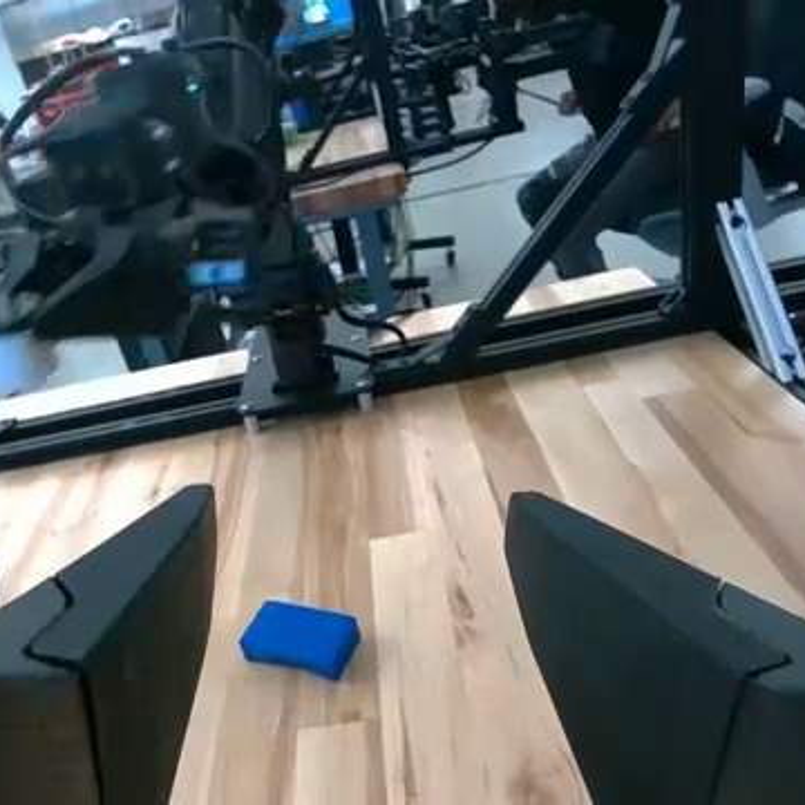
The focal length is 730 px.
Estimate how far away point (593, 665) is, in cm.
8.3
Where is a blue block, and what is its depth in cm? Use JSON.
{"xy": [305, 638], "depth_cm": 40.5}
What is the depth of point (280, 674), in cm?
40.8
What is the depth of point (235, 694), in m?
0.40
